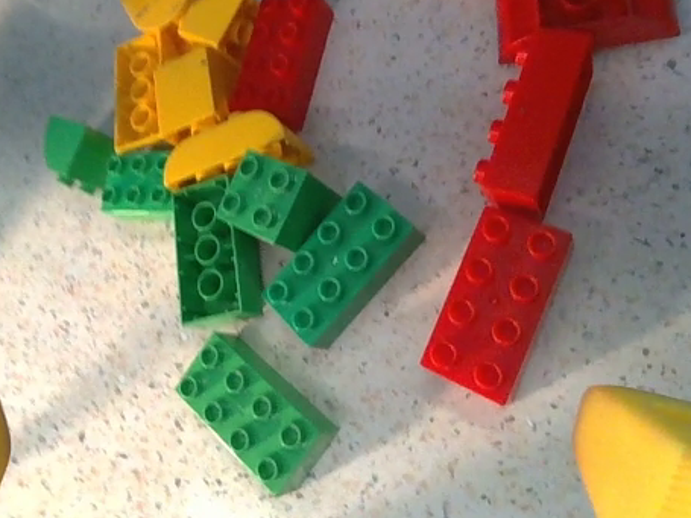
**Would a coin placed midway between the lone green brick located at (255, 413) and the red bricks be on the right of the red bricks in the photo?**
no

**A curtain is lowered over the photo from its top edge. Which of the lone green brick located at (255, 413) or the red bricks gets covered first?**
the red bricks

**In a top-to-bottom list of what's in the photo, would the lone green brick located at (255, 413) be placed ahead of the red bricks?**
no

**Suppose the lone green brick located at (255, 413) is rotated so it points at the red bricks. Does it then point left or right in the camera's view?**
right

